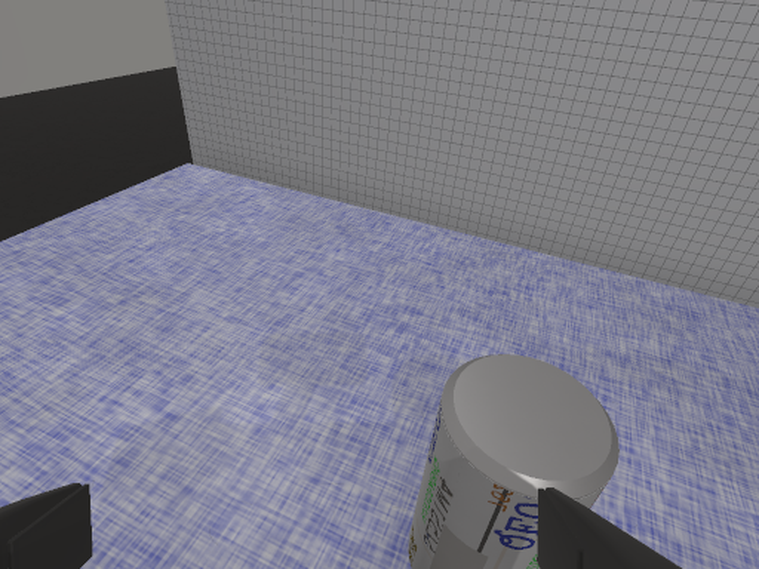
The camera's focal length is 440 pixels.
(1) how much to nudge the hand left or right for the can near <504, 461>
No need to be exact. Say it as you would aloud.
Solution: Six centimetres right
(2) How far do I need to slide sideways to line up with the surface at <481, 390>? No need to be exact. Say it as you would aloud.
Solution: Five centimetres right
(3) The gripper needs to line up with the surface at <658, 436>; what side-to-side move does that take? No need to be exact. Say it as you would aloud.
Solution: Twenty-one centimetres right
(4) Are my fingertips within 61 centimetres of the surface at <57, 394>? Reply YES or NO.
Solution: YES
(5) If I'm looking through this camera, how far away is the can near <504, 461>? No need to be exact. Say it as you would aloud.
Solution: Fifteen centimetres
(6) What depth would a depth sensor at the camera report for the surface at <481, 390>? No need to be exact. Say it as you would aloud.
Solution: Seventeen centimetres
